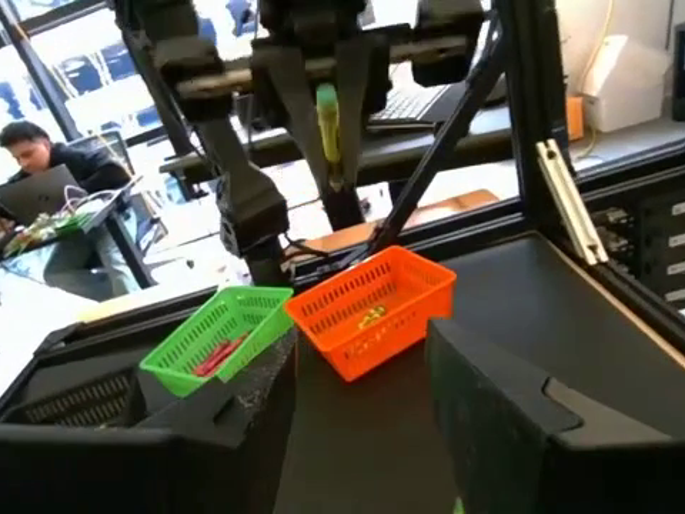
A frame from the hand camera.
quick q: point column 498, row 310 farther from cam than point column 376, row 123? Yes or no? No.
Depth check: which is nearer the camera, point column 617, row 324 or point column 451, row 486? Point column 451, row 486.
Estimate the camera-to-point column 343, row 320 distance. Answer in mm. 528 mm.
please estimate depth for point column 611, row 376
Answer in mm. 375 mm.
